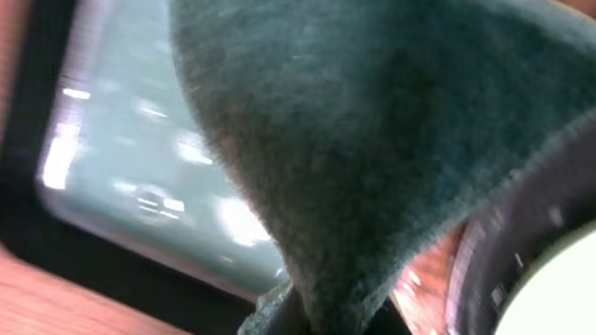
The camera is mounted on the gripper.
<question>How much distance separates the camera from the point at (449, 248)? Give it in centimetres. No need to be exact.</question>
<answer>approximately 21 centimetres</answer>
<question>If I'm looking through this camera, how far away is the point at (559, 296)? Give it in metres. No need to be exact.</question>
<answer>approximately 0.20 metres</answer>
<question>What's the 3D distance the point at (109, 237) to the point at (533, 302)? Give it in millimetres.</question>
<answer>approximately 231 millimetres</answer>
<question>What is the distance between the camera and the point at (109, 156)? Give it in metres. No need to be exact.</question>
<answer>approximately 0.22 metres</answer>
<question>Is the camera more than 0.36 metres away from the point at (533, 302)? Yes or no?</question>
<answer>no</answer>
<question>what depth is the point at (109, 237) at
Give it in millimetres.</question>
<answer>approximately 237 millimetres</answer>
